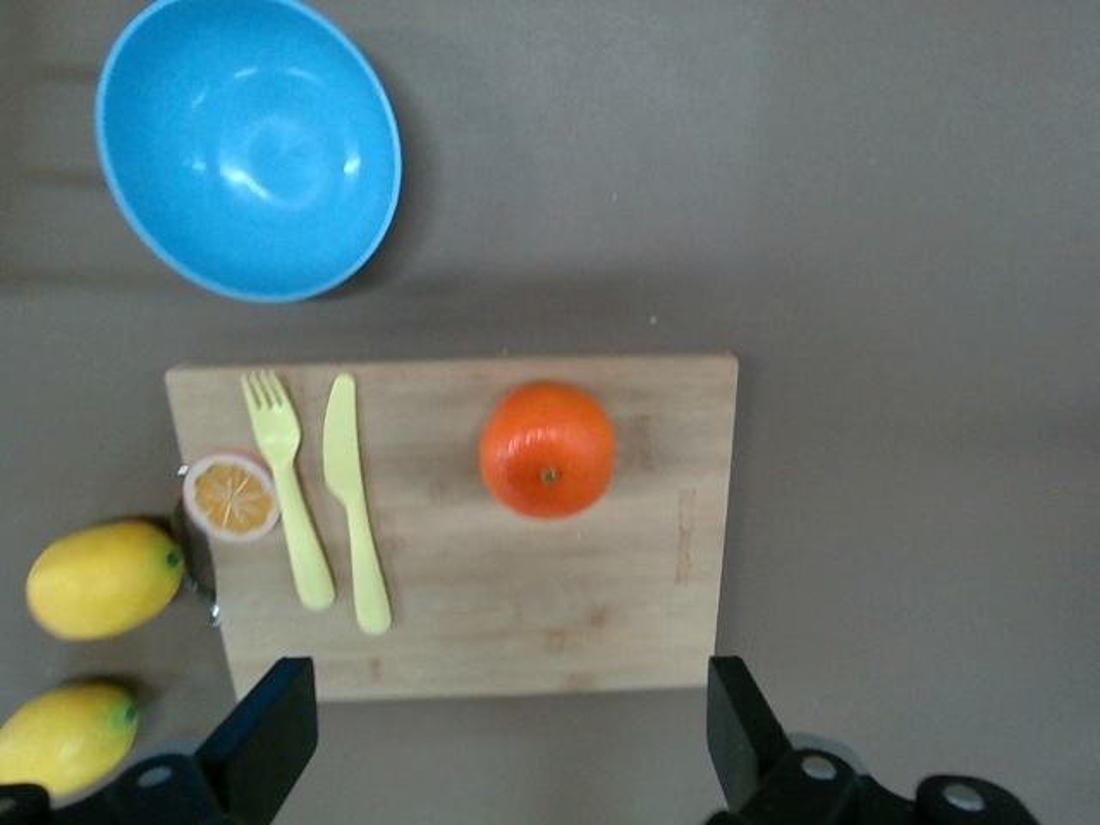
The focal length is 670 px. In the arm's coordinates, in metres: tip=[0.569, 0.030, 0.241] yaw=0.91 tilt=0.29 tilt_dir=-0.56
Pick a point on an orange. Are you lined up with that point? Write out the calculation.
Orange: at (547, 439)
Where the gripper would land: (523, 396)
Error right in the picture: about 0.012 m
Error up in the picture: about -0.016 m
Picture right, in the arm's axes = (cos(yaw), sin(yaw)) = (cos(0.91), sin(0.91)) = (0.614, 0.790)
Picture up, in the arm's axes = (-sin(yaw), cos(yaw)) = (-0.790, 0.614)
Move = error right * picture right + error up * picture up = 0.012 * (0.614, 0.790) + (-0.016) * (-0.790, 0.614) = (0.020, 0.000) m
Goal = tip + move = (0.569, 0.030) + (0.020, 0.000) = (0.589, 0.030) m
Distance to move = sqrt(0.020^2 + 0.000^2) = 0.02000 m
Lined up (within 0.02 m)? 0.02000 >= 0.02, so no
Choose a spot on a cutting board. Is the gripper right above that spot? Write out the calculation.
Cutting board: at (597, 600)
Where the gripper would land: (523, 396)
Error right in the picture: about 0.043 m
Error up in the picture: about -0.154 m
Picture right, in the arm's axes = (cos(yaw), sin(yaw)) = (cos(0.91), sin(0.91)) = (0.614, 0.790)
Picture up, in the arm's axes = (-sin(yaw), cos(yaw)) = (-0.790, 0.614)
Move = error right * picture right + error up * picture up = 0.043 * (0.614, 0.790) + (-0.154) * (-0.790, 0.614) = (0.148, -0.061) m
Goal = tip + move = (0.569, 0.030) + (0.148, -0.061) = (0.717, -0.031) m
Distance to move = sqrt(0.148^2 + (-0.061)^2) = 0.160 m
Lined up (within 0.02 m)? 0.160 >= 0.02, so no
